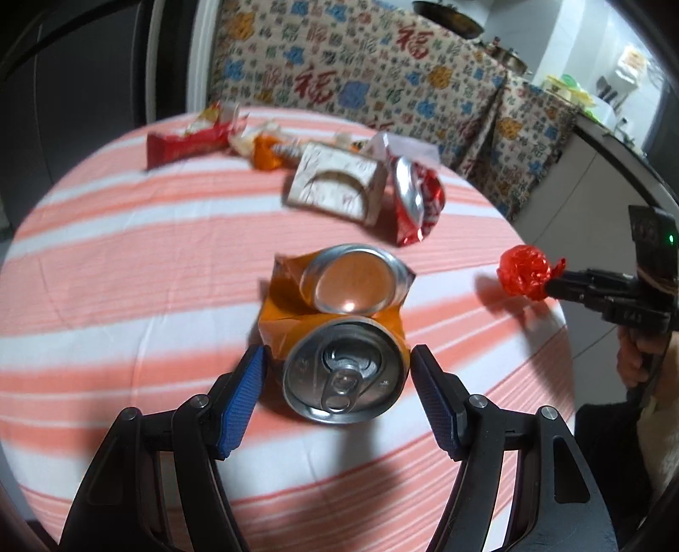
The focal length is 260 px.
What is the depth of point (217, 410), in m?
0.07
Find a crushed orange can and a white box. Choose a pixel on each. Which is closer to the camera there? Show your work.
Crushed orange can: pixel (339, 340), depth ≈ 10.1 cm
White box: pixel (335, 183), depth ≈ 21.6 cm
Depths: 10.1 < 21.6
Answer: crushed orange can
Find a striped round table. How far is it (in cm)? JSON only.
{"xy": [127, 263], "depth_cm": 14.0}
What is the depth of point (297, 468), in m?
0.10
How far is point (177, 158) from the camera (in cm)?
22.7
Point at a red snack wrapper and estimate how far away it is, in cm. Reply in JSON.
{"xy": [186, 145], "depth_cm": 20.7}
